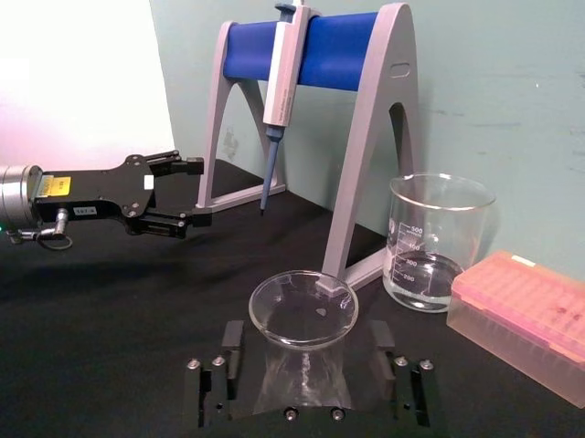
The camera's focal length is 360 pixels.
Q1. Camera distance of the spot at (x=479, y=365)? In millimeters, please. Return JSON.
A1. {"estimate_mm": 297}

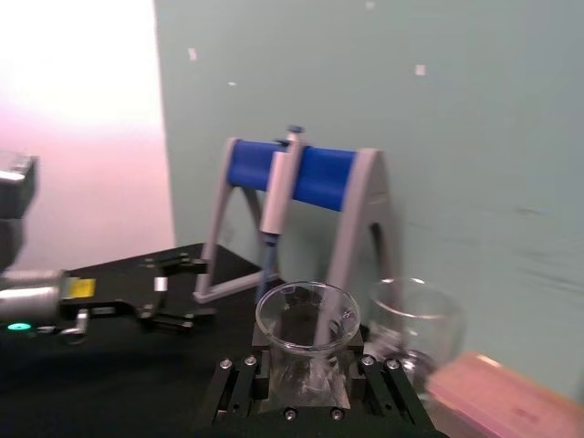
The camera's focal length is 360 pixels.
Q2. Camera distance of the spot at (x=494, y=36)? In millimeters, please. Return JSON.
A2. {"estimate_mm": 344}

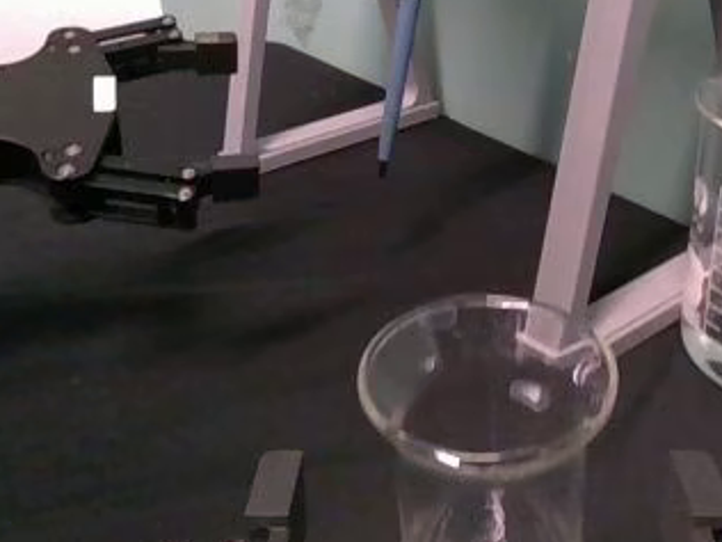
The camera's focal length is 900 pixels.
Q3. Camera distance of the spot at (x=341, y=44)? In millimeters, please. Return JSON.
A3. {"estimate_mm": 748}

